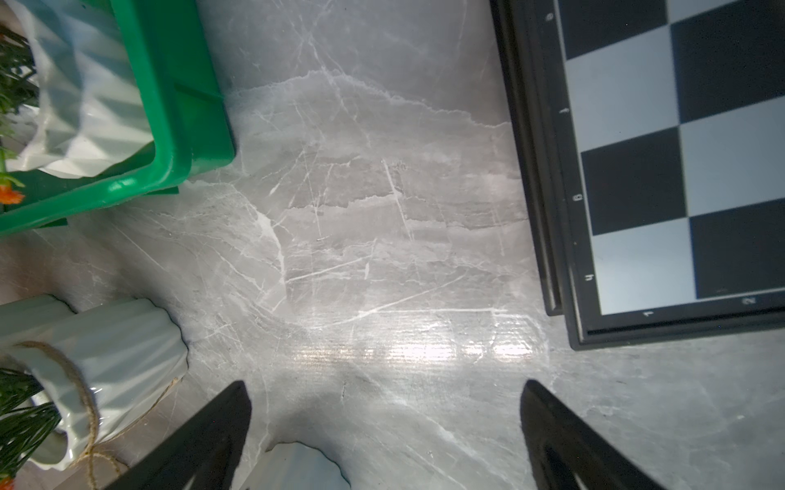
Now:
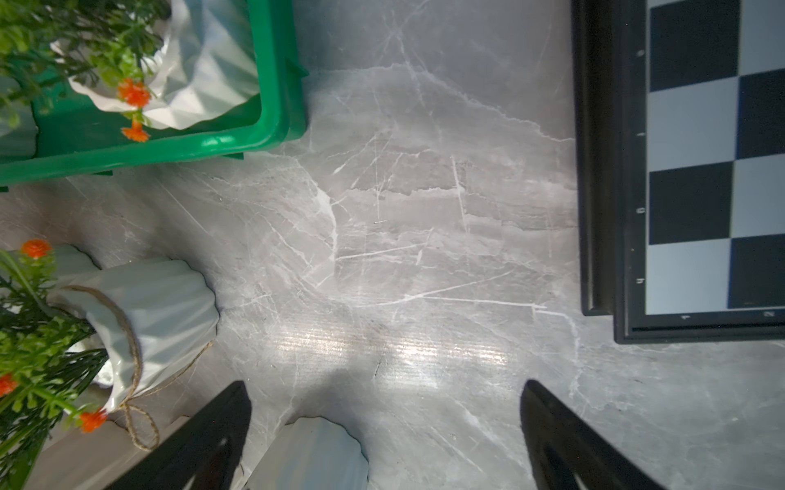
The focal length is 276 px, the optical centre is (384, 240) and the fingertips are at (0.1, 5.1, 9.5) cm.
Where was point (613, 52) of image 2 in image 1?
[520, 18]
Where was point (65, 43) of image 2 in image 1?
out of view
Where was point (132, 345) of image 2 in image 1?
[83, 395]
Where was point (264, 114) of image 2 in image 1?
[158, 150]
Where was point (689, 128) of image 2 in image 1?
[618, 96]
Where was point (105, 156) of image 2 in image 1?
[27, 213]
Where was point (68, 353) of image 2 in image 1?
[20, 410]
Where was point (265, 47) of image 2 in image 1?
[147, 81]
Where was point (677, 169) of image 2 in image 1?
[613, 145]
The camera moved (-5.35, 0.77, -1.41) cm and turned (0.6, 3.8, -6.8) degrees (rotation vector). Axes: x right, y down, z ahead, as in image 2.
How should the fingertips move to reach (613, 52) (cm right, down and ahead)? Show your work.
In image 1: (520, 18)
Lens distortion: small
With the camera's turn undone = (520, 18) rotated by (-0.6, -3.8, 6.8) degrees = (521, 46)
Parallax in x = 521 - 613 = -92 px
Pixels from centre = 521 - 384 = 137 px
Depth = (focal length * move right - pixels from centre * move ahead) / parallax = (276 * (-5.35) - 137 * (-1.41)) / (-92) = (-1476.6 - (-193.17)) / (-92) = -1283.43 / (-92) = 14.0 cm
Right of the camera: about 11.7 cm
Down from the camera: about -9.0 cm
From the fingertips = (right, down, depth) - fingertips = (11.7, -9.0, 14.0) - (0.1, 5.1, 9.5) = (11.6, -14.1, 4.5) cm
Is that point where the fingertips would close? no
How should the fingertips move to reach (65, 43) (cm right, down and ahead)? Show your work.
In image 1: out of view, so can't triangulate
Depth: about 13.2 cm
Right of the camera: about -15.4 cm
Down from the camera: about -8.8 cm
From the fingertips = (right, down, depth) - fingertips = (-15.4, -8.8, 13.2) - (0.1, 5.1, 9.5) = (-15.5, -13.9, 3.7) cm
Is that point where the fingertips would close? no
